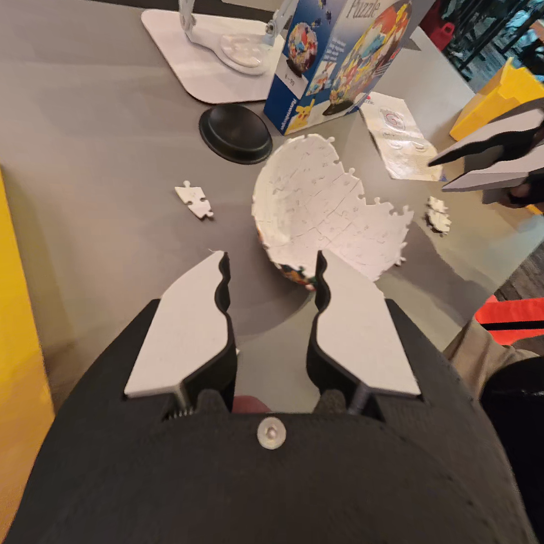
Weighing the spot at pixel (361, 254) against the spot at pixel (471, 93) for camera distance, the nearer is the spot at pixel (361, 254).
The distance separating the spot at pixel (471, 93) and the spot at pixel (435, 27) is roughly 285.6 cm.
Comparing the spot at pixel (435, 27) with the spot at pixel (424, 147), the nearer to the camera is the spot at pixel (424, 147).
